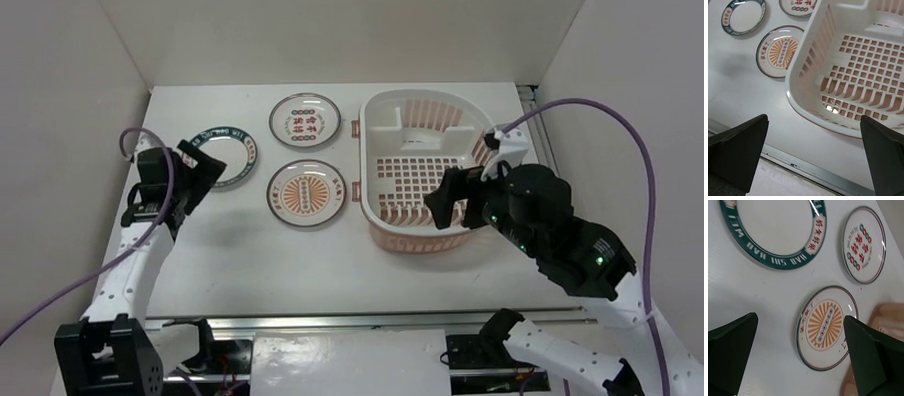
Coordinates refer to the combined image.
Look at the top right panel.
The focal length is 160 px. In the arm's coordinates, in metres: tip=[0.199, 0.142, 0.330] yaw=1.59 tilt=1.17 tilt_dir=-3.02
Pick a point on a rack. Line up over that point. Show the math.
Rack: at (877, 65)
Going straight down, the gripper lands at: (837, 131)
Offset right in the image ≈ 0.099 m
Offset up in the image ≈ 0.193 m
Image right, in the arm's axes = (cos(yaw), sin(yaw)) = (cos(1.59), sin(1.59)) = (-0.019, 1.000)
Image up, in the arm's axes = (-sin(yaw), cos(yaw)) = (-1.000, -0.019)
Move = offset right × image right + offset up × image up = 0.099 × (-0.019, 1.000) + 0.193 × (-1.000, -0.019) = (-0.195, 0.095) m
Target = tip + move = (0.199, 0.142) + (-0.195, 0.095) = (0.004, 0.237) m
Length of the move = √((-0.195)² + 0.095²) = 0.217 m
Already lined up (within 0.02 m)? 0.217 ≥ 0.02, so no
